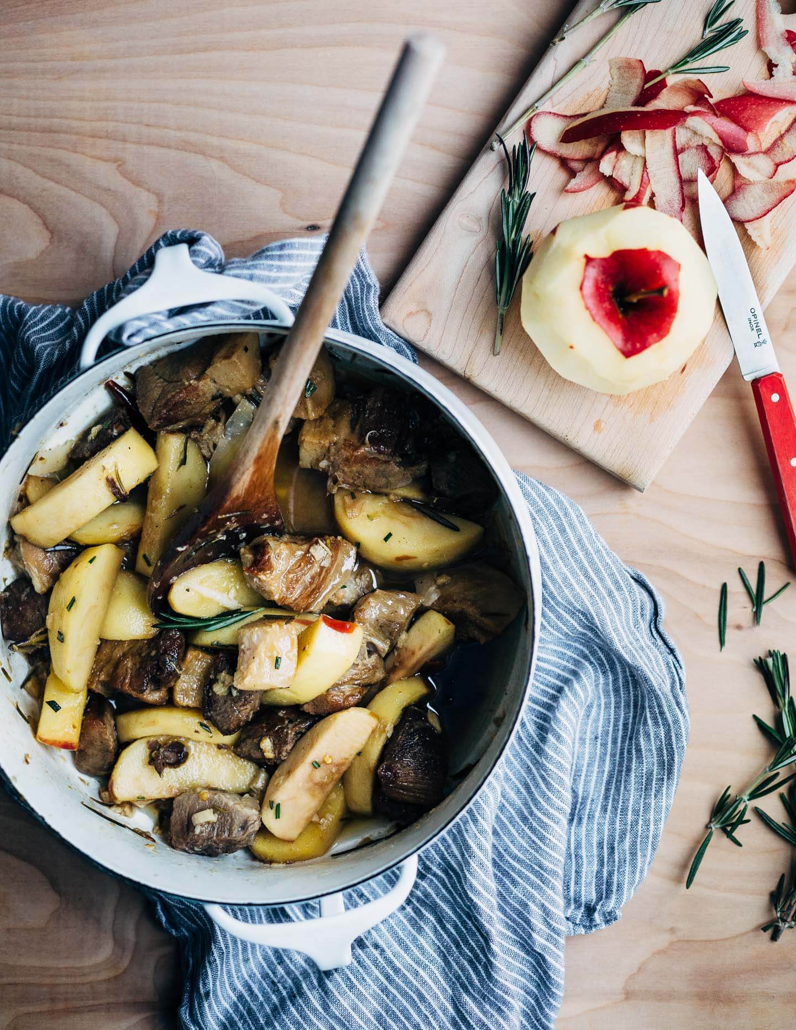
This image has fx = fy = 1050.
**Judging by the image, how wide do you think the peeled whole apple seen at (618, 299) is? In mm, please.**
84

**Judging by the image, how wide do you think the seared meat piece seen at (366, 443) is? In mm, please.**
43

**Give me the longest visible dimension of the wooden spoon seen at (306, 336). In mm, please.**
234

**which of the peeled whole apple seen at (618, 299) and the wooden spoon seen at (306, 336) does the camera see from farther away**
peeled whole apple

